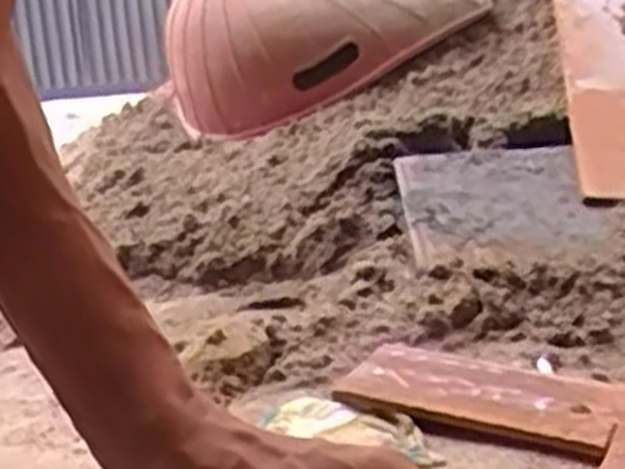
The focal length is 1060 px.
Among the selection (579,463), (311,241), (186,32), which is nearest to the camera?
(579,463)

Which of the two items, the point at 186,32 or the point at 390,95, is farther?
the point at 186,32

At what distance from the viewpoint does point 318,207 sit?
103.1cm

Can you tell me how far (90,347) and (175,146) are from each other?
0.909m

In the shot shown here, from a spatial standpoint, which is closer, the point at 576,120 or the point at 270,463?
the point at 270,463

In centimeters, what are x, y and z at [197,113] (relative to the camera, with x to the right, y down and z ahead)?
(-14.1, -14.7, 129.5)

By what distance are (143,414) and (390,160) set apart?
2.291 feet

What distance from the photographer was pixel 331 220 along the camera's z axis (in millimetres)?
1005

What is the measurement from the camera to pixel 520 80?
114.0 centimetres

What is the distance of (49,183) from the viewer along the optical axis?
1.416 feet

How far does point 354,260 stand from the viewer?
94.7 centimetres

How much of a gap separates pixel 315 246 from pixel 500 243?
6.95 inches

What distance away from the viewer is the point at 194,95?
129.1 centimetres

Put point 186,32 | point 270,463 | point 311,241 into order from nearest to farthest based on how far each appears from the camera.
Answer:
1. point 270,463
2. point 311,241
3. point 186,32

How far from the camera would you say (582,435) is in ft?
2.179

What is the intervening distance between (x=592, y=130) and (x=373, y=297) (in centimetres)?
31.0

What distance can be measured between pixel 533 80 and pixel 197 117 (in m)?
0.407

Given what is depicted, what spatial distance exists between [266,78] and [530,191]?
1.200 feet

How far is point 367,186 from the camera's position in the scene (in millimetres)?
1042

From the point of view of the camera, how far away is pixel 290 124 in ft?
3.940

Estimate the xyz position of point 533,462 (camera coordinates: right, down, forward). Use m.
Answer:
(0.138, 0.143, 0.657)

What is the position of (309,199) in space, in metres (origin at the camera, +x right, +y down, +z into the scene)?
(-0.003, -0.034, 1.056)
